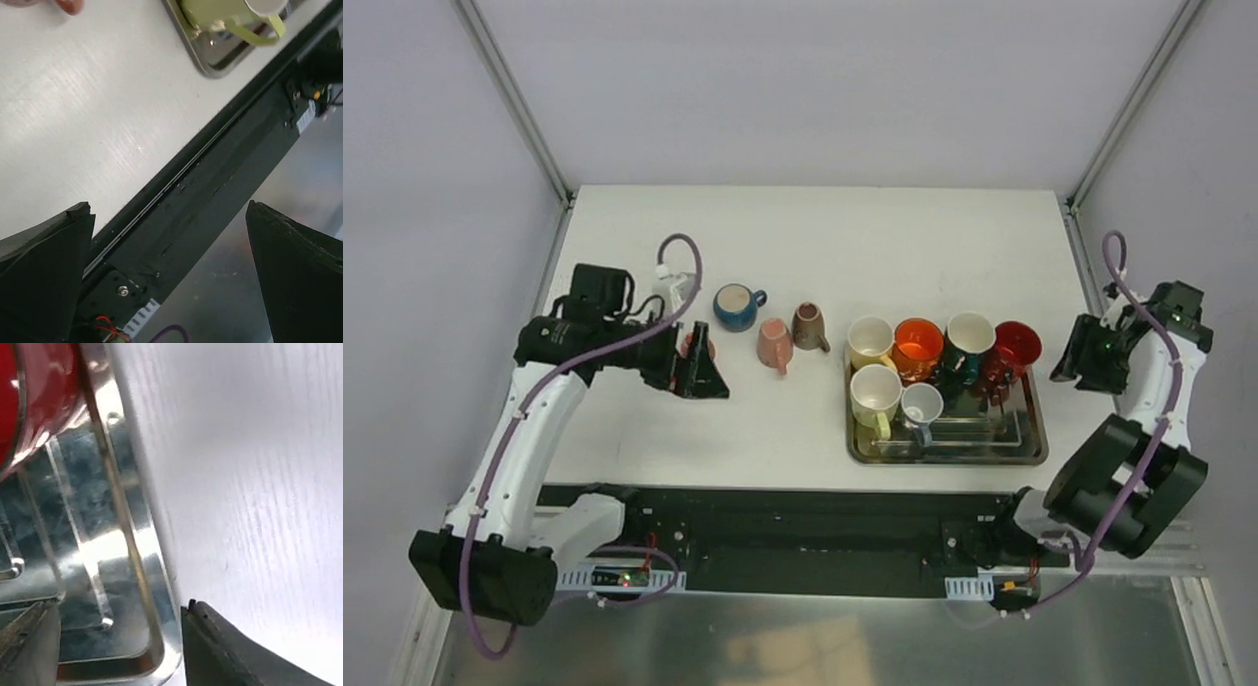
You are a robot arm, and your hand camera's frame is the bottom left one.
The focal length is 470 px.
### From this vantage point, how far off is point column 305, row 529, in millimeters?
238 millimeters

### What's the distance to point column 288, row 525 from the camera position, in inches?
9.4 inches

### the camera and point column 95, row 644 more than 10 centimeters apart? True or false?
true

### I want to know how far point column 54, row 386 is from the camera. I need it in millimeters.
171 millimeters

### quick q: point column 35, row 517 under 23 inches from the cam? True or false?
true

